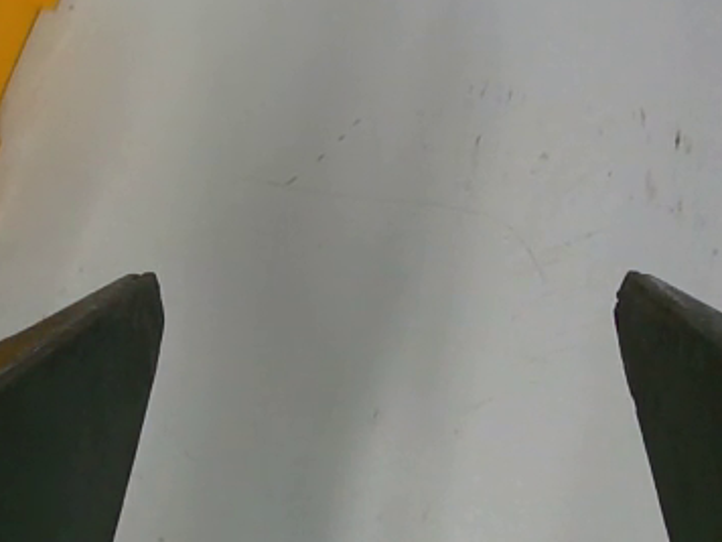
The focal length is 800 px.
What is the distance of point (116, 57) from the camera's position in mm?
427

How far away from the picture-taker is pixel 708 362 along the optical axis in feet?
0.354

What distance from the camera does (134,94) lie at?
1.388ft

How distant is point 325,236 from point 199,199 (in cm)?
6.8

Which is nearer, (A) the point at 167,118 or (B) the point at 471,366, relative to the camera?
(B) the point at 471,366

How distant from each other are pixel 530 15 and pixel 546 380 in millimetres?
194

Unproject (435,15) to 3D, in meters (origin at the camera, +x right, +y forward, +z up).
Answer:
(0.040, 0.422, 0.139)

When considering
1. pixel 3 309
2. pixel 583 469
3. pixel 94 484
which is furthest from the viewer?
pixel 3 309

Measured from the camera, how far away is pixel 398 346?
0.393 meters

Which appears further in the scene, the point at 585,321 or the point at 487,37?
the point at 487,37

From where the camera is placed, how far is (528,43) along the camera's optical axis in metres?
0.416

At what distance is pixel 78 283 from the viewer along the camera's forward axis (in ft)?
1.335

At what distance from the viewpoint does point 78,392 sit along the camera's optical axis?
0.115 meters

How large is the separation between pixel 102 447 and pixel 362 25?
0.341 metres

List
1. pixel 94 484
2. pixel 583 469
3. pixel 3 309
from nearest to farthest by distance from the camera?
pixel 94 484 < pixel 583 469 < pixel 3 309

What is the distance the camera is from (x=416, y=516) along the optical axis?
37.9 cm

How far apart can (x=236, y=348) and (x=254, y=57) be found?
0.154 metres

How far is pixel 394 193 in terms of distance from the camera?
0.406m

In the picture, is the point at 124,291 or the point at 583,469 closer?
the point at 124,291

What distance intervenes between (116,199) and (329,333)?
0.131m

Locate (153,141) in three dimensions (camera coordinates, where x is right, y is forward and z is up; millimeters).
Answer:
(-109, 418, 69)

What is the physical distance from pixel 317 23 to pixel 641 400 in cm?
33.5

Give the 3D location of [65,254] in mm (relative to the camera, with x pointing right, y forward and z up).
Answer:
(-150, 410, 9)
